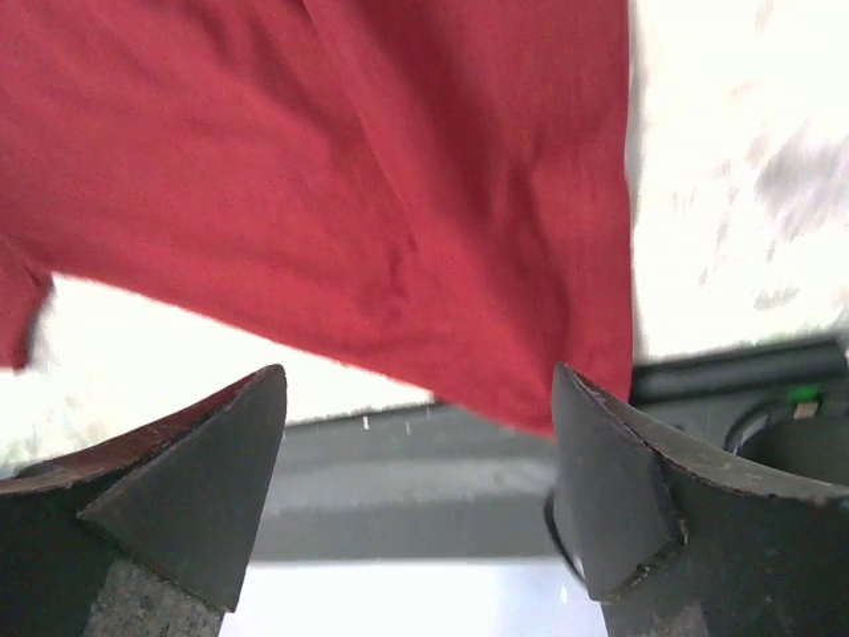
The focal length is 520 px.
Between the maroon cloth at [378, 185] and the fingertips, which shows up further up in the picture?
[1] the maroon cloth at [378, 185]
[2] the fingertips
[1] the maroon cloth at [378, 185]
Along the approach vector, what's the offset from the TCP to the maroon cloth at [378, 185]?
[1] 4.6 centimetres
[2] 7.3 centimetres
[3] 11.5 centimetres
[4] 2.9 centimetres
[3] 11.5 centimetres
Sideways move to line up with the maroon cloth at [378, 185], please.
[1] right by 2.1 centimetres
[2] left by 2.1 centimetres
[2] left by 2.1 centimetres
